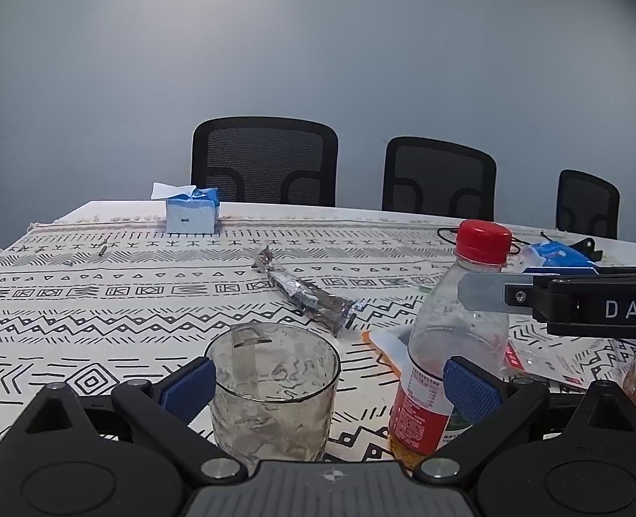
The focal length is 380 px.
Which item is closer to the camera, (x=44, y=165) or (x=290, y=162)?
(x=290, y=162)

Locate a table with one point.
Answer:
(77,293)

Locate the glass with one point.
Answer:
(273, 391)

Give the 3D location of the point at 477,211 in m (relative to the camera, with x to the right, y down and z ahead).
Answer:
(0.705, -0.211, 1.549)

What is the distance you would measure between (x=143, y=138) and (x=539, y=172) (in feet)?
7.38

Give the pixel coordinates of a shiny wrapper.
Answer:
(304, 293)

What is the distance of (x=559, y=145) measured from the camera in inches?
74.14

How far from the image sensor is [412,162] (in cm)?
153.3

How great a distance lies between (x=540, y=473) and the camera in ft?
0.17

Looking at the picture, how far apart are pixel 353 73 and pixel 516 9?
45.52 inches

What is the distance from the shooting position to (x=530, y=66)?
174.1cm

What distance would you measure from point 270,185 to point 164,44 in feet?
3.47

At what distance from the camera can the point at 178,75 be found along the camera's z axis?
65.23 inches

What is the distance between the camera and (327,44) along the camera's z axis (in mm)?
1673

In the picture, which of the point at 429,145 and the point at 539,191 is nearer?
the point at 429,145

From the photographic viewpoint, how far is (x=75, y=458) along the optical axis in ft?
0.18

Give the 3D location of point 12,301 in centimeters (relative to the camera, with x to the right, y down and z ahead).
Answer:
(-49.5, 6.4, 44.8)

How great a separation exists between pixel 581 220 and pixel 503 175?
552 mm

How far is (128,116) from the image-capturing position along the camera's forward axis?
1686mm

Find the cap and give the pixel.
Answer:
[484, 236]

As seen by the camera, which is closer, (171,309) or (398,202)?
(171,309)

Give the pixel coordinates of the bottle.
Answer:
(454, 349)
